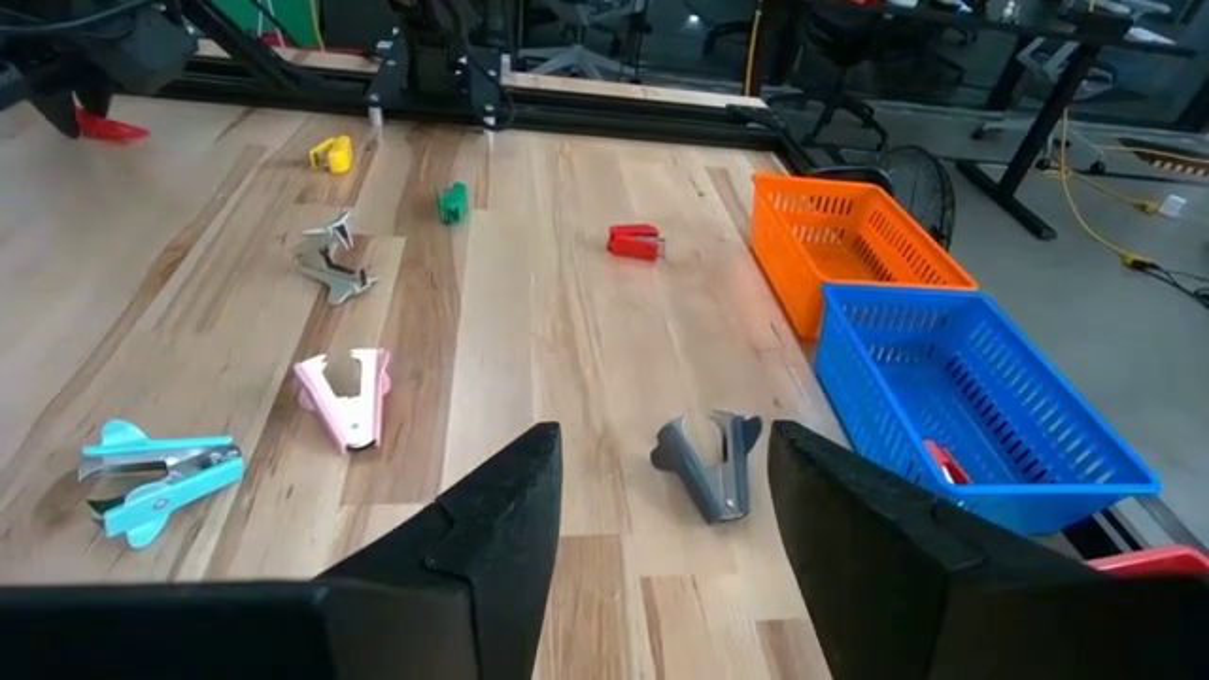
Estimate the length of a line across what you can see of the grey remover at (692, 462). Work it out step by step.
Real size ≈ 5.0 cm
Opposite edges: (650, 455), (749, 472)
Apparent size = sqrt((749 - 650)^2 + (472 - 455)^2) = 100 px
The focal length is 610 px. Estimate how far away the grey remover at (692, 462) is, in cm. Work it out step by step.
Distance from the camera = focal length * real size / apparent size = 610 * 5.0 / 100 = 30.5 cm
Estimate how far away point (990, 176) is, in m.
3.18
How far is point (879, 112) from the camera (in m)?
3.59
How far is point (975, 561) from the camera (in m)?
0.06
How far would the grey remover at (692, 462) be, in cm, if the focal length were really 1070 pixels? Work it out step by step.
Distance from the camera = focal length * real size / apparent size = 1070 * 5.0 / 100 = 53.5 cm
